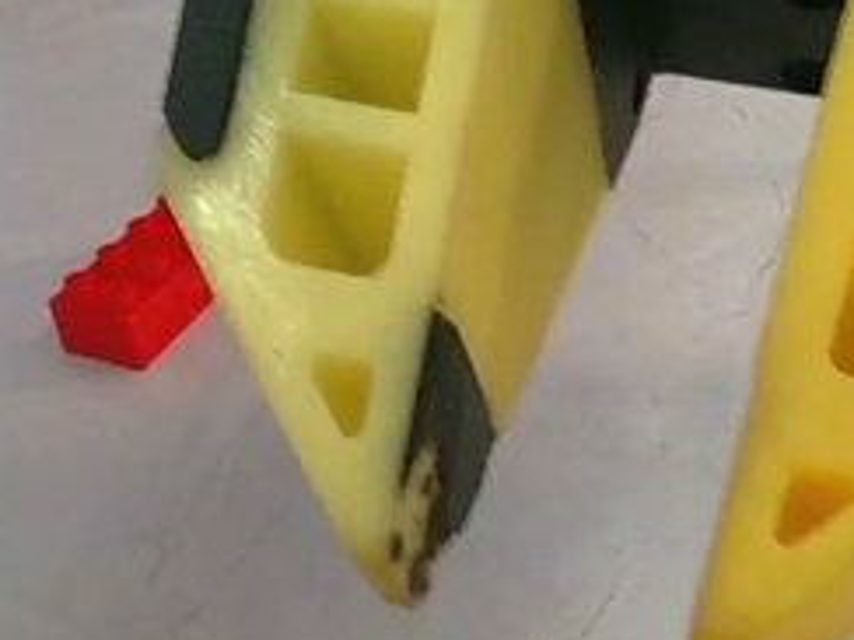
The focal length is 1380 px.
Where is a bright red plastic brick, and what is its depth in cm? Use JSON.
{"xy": [124, 309], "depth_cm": 40.7}
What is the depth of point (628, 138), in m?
0.16
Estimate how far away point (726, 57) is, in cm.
15.7
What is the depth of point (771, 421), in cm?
9.4
